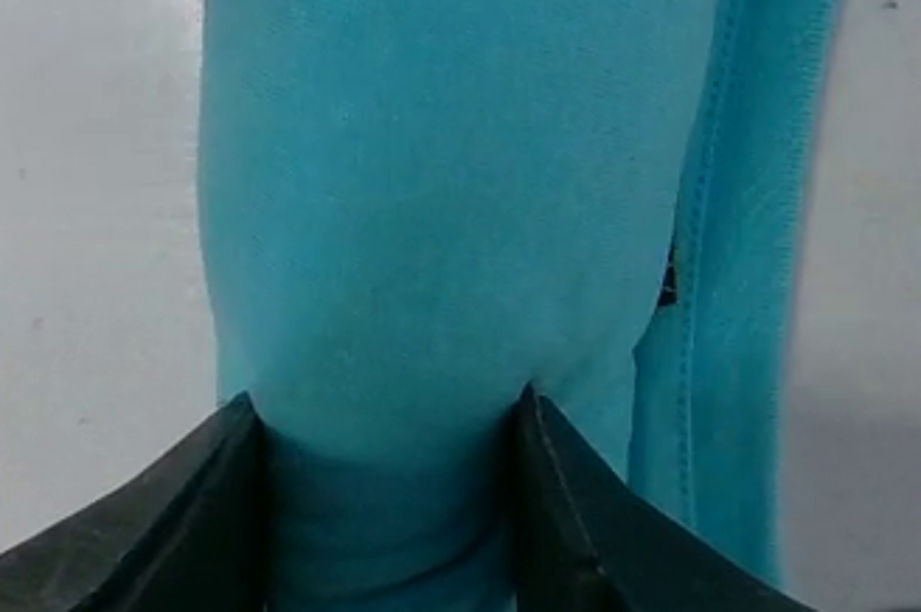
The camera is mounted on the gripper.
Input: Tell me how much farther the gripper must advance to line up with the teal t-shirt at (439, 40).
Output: approximately 1.6 cm
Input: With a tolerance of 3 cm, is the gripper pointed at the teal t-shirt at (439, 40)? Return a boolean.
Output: false
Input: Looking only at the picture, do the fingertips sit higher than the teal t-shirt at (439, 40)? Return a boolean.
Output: false
